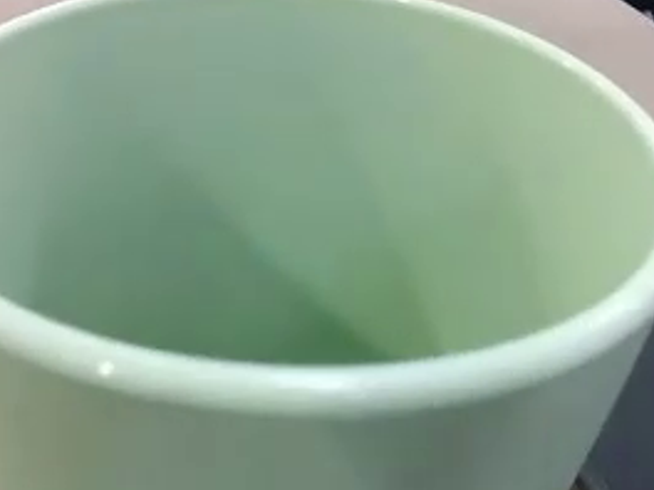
Operator: Tell me the distance from the viewpoint to point (380, 35).
Robot: Approximately 11.6cm.
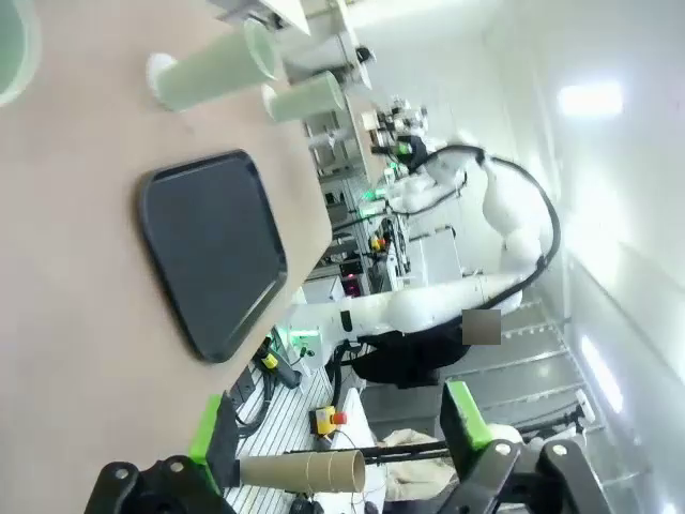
Operator: Tell me the distance from the viewpoint to point (626, 256).
Robot: Approximately 248.5cm.
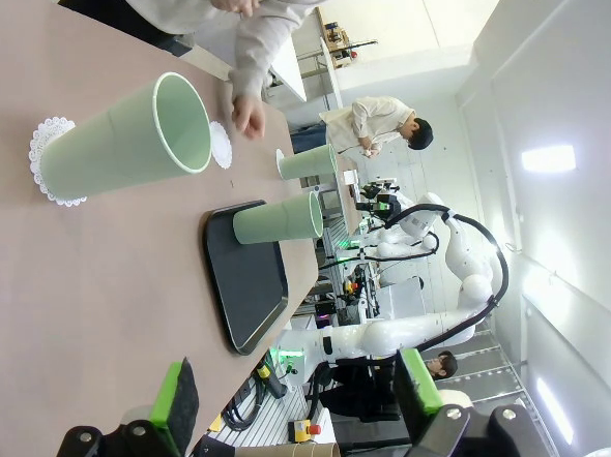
Operator: Tell me the distance from the viewpoint to point (343, 81).
Robot: Approximately 408.0cm.
